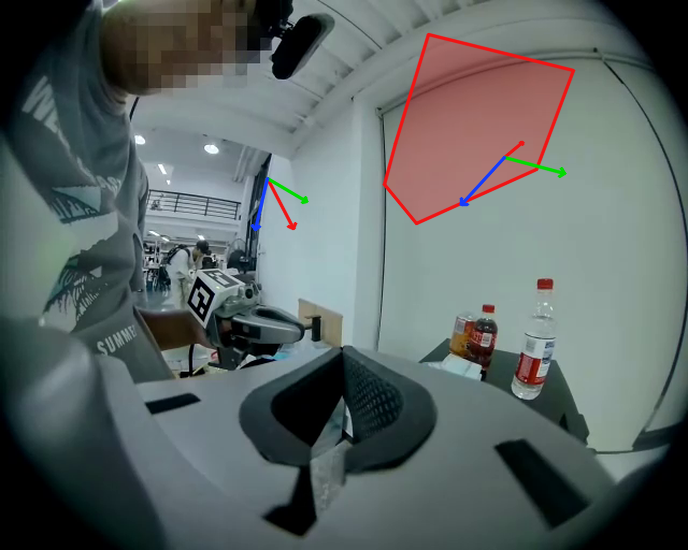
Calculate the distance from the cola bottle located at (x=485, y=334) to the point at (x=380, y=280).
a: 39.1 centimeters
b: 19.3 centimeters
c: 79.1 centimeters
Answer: c
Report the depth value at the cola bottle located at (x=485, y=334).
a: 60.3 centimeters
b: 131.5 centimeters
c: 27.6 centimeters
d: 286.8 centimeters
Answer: c
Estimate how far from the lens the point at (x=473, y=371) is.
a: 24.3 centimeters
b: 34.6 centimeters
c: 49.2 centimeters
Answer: a
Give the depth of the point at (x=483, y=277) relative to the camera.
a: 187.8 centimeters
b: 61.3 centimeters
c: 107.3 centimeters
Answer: b
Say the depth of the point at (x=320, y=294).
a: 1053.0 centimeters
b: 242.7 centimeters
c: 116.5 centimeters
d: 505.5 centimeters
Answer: c
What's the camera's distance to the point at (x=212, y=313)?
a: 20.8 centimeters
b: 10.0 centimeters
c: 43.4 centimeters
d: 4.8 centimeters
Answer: a
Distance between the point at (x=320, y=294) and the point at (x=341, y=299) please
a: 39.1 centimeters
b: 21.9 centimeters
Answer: b
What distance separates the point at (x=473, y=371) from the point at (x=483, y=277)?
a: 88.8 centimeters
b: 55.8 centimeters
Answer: b
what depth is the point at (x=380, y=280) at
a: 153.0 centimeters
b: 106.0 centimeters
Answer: b
